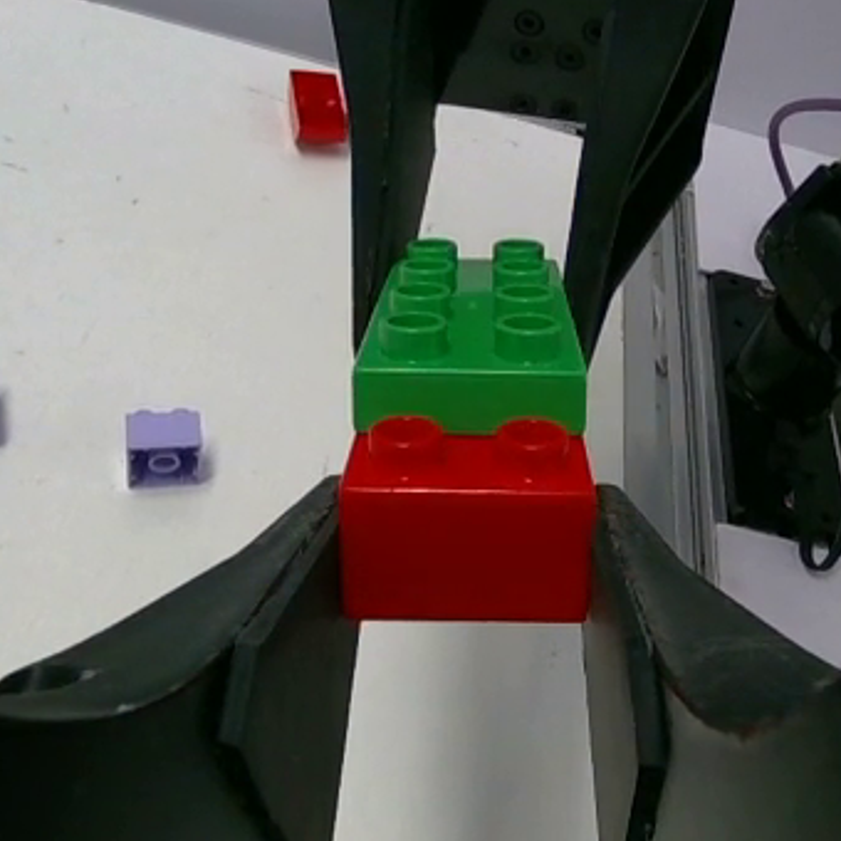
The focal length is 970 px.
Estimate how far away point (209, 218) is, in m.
0.566
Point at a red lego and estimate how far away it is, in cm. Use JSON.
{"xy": [463, 528], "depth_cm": 12.0}
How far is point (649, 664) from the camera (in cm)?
8.0
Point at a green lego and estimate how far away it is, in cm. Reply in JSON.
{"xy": [468, 347], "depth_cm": 14.2}
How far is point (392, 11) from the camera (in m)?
0.171
